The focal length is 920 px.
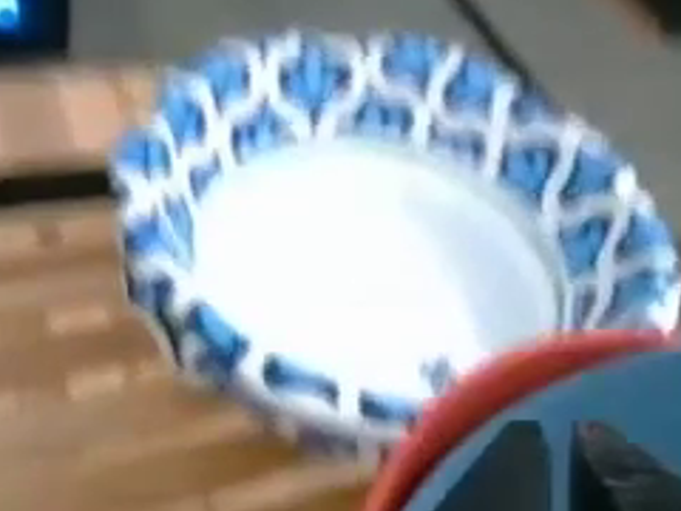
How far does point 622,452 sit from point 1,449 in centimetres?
23.0

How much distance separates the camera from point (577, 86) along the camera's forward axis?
95.25 inches

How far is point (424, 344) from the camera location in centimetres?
31.3

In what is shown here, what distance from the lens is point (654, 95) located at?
2.465 metres

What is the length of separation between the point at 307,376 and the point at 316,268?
86 millimetres

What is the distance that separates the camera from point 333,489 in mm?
283

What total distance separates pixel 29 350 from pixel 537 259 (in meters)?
0.176

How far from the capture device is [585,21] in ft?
8.817

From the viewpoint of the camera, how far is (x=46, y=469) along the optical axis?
0.911 feet

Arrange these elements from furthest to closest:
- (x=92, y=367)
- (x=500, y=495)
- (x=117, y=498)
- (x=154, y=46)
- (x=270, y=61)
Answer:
(x=154, y=46) → (x=270, y=61) → (x=92, y=367) → (x=117, y=498) → (x=500, y=495)

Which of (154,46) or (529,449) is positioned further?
(154,46)

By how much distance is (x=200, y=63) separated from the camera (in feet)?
1.075

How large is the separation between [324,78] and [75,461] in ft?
0.532

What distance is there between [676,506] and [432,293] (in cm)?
25.4

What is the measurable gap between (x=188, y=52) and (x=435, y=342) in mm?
2023

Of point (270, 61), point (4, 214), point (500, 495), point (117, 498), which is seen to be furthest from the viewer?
point (4, 214)

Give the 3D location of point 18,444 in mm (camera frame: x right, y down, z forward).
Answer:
(-92, 55, 283)

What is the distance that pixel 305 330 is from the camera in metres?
0.307

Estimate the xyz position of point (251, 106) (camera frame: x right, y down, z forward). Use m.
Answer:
(-0.030, -0.052, 0.337)

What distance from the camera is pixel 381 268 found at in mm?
335

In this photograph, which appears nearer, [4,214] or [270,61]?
[270,61]

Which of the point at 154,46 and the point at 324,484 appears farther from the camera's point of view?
the point at 154,46

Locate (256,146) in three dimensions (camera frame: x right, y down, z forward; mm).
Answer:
(-28, -38, 336)
